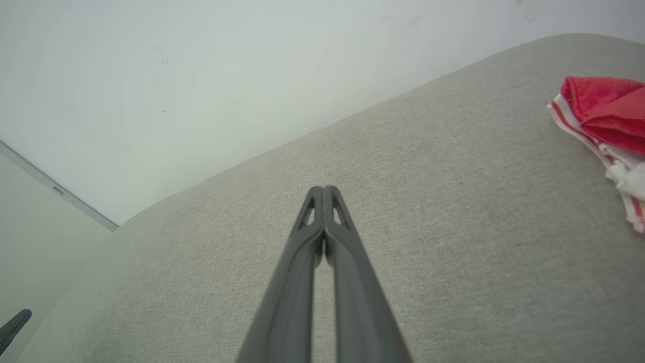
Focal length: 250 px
In this image, is the surface at column 101, row 283 over 800 millimetres away from the camera? Reply YES or NO.
NO
How much distance separates the camera from the surface at column 167, row 68? In millimetres, please. A rough figure will do.
596 millimetres
How far does the surface at column 132, row 162 lie from the point of view of this shot? In millimetres, please. A rough figure will do.
783 millimetres
Depth to the surface at column 438, row 239, please. In millimetres, please. A rough figure will do.
198 millimetres
